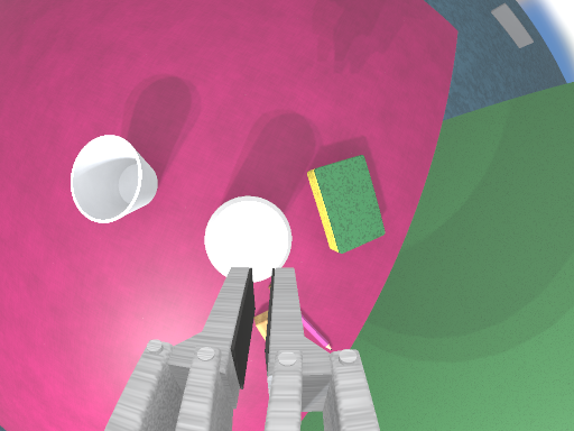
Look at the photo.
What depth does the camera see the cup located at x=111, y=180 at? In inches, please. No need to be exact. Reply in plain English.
10 inches or so.
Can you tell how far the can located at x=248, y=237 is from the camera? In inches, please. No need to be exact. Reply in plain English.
Roughly 8 inches.
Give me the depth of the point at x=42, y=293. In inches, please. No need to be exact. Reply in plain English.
Approximately 10 inches.
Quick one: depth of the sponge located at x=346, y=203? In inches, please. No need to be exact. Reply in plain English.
Roughly 12 inches from the viewpoint.
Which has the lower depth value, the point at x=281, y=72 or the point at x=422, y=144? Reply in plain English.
The point at x=281, y=72 is the nearer one.
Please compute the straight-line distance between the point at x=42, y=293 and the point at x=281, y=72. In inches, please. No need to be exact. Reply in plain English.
Roughly 20 inches.
